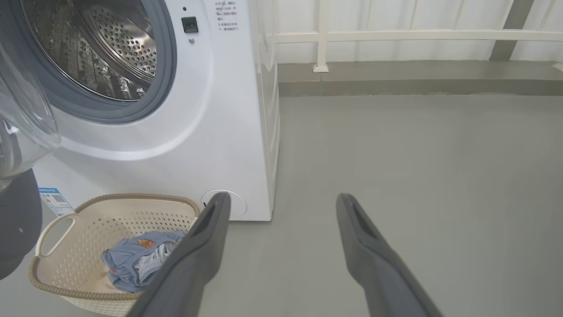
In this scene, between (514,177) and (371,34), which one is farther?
(371,34)

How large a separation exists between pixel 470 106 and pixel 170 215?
109.0 centimetres

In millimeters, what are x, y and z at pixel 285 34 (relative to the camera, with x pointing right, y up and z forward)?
(14, 506, 1111)

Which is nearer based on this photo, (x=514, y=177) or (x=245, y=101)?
(x=245, y=101)

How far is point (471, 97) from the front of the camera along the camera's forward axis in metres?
1.076

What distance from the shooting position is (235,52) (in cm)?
38.9

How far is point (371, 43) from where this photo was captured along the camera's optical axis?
1.231 m

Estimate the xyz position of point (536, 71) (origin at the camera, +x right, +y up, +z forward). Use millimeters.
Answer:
(1042, 355, 1096)

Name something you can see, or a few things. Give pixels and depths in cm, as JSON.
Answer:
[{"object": "cream basket", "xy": [84, 244], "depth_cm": 54.1}]

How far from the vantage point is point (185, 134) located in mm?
489

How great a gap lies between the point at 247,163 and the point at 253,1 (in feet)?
0.893

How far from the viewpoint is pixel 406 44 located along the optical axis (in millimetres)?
1227

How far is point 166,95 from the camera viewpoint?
0.458 meters

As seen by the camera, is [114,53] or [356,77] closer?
[114,53]

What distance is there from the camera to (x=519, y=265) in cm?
52.7

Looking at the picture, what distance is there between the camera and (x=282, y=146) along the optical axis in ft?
2.880

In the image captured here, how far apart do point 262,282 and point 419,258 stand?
0.320 m

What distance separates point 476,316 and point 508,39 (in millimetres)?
1143
